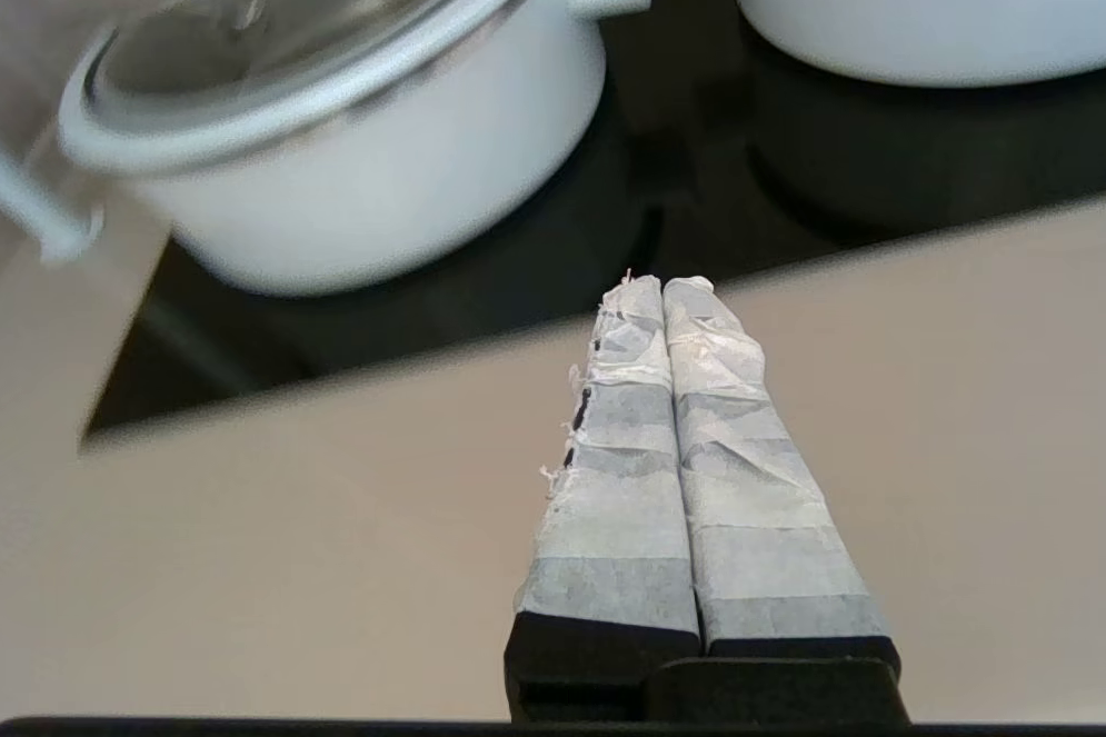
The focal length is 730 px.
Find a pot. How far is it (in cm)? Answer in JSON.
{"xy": [336, 101], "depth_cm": 33.1}
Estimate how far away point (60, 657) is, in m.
0.32
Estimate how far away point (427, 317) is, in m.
0.39
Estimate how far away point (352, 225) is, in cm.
38.4
